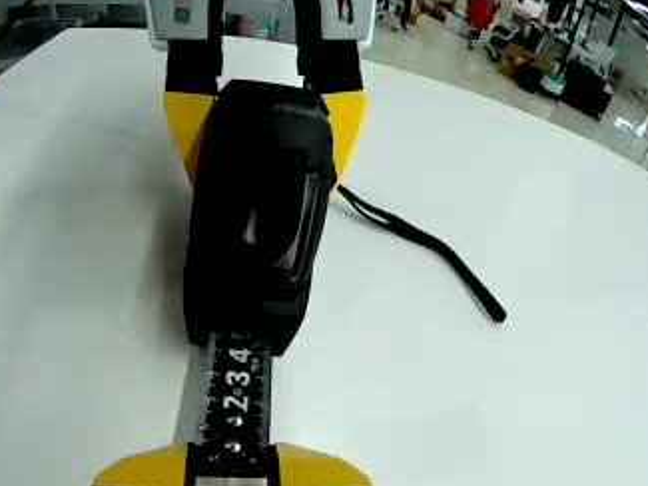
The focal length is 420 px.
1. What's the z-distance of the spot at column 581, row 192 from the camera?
40.5 centimetres
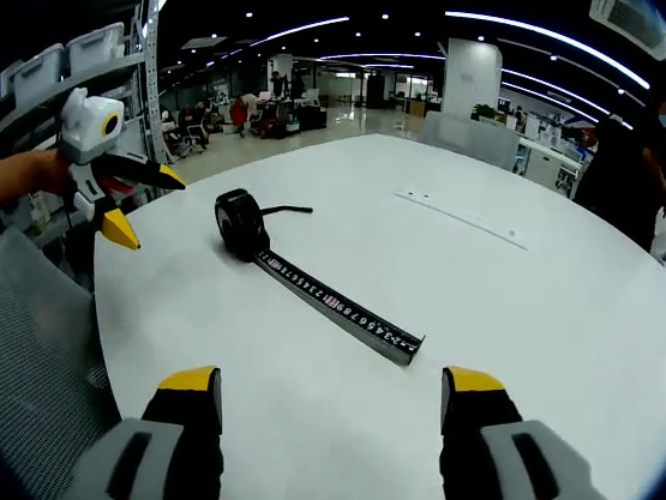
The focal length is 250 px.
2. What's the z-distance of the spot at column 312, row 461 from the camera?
14.7 centimetres
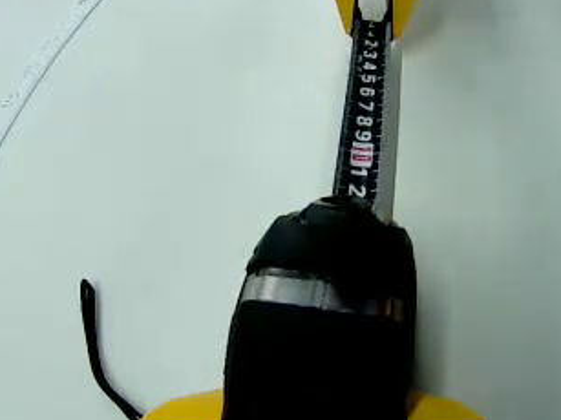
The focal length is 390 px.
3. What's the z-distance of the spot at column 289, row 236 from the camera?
9.8 centimetres
